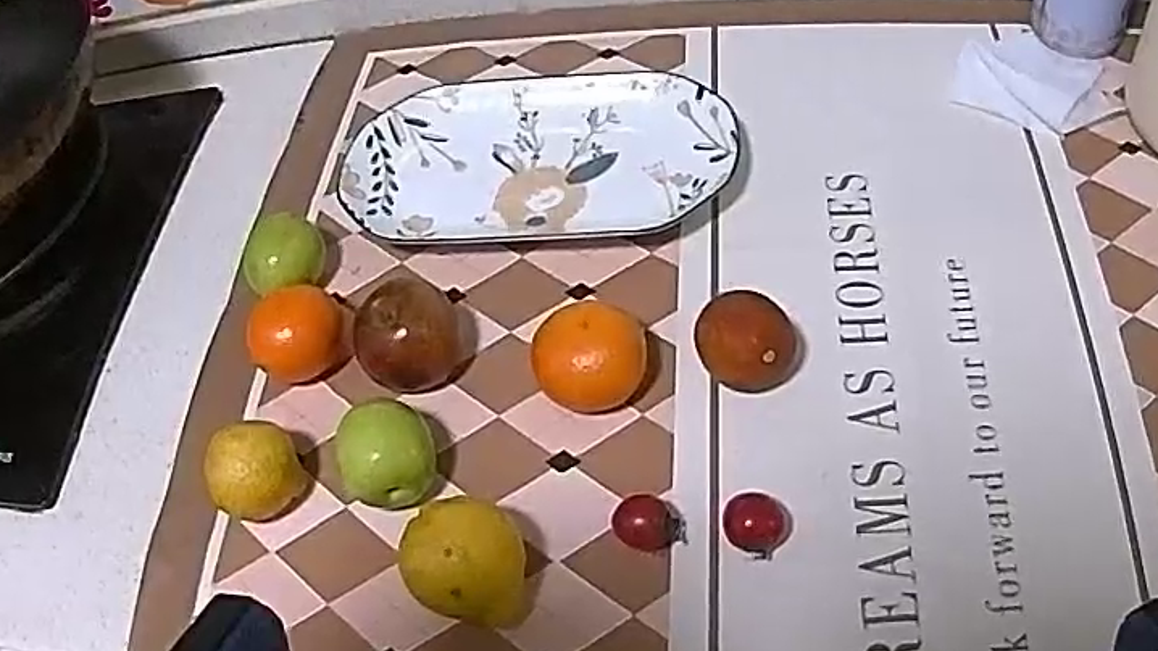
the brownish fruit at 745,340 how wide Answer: 5.4 cm
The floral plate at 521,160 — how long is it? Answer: 28.4 cm
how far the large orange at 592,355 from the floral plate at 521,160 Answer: 20.9 cm
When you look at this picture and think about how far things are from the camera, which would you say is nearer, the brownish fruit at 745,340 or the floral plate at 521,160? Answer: the brownish fruit
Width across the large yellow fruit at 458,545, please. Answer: 6.4 cm
